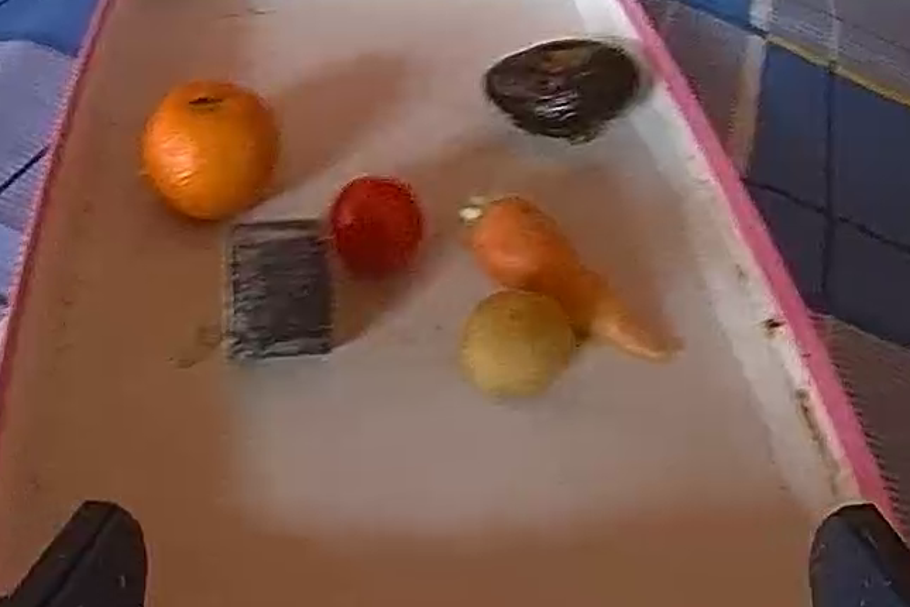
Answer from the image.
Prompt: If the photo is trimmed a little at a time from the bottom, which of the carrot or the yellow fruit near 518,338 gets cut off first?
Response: The yellow fruit

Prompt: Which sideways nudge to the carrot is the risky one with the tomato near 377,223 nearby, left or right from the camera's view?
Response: Left

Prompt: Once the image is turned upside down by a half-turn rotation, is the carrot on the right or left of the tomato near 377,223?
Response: Left

